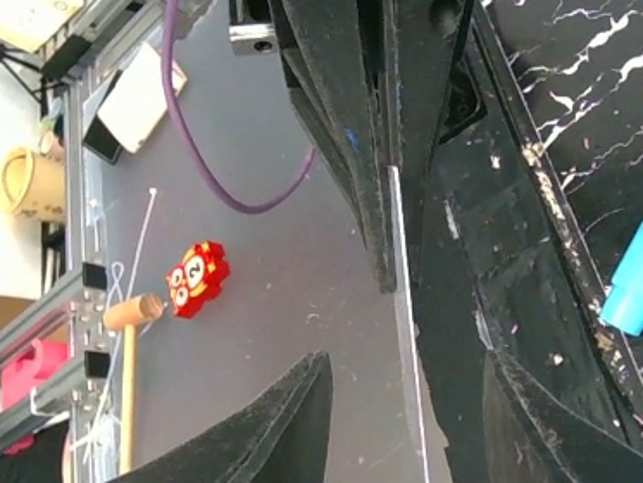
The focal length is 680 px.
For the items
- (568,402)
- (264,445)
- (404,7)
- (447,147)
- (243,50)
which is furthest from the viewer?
(447,147)

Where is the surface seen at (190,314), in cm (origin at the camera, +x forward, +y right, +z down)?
(66.8, -12.4, 7.1)

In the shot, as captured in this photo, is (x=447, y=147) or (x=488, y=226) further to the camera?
(x=447, y=147)

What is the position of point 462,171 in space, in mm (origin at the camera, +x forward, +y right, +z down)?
(491, 104, -51)

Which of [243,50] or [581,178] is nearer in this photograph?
[243,50]

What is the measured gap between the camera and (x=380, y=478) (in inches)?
18.39

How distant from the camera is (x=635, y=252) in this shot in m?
0.352

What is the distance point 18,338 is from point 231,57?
0.448m

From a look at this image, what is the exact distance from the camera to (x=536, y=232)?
434 mm

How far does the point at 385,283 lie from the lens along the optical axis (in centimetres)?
20.0

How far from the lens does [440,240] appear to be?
486 mm

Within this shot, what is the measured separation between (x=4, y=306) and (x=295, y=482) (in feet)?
8.217

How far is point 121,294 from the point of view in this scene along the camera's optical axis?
0.772 m

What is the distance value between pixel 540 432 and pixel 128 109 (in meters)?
0.791

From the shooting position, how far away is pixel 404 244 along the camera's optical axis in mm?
186

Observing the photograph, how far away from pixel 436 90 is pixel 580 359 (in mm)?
273

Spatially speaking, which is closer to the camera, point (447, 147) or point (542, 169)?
point (542, 169)

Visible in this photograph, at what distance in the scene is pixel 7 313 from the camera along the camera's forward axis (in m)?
2.371

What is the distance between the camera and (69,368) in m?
0.776

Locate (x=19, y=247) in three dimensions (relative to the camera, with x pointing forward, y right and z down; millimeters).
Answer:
(2678, -1113, 27)

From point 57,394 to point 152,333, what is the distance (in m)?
0.159

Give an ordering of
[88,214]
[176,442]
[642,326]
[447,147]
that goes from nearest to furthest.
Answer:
[642,326], [447,147], [176,442], [88,214]

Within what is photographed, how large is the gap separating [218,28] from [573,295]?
53.8 centimetres
